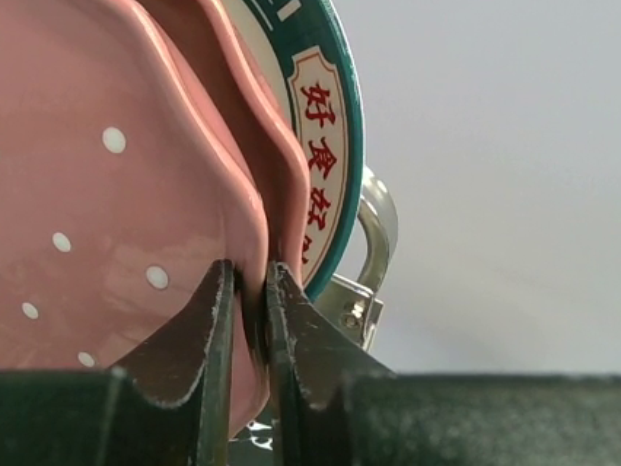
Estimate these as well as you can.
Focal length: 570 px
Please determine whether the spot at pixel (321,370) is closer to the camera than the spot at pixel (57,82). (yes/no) yes
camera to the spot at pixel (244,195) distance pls It's about 12.5 centimetres away.
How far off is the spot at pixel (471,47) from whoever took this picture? It's roughly 45.6 centimetres from the lens.
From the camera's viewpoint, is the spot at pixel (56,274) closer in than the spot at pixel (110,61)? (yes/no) no
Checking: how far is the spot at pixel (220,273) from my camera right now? It's about 13.3 centimetres away.
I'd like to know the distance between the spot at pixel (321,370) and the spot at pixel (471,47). Best guess: 43.0 centimetres.
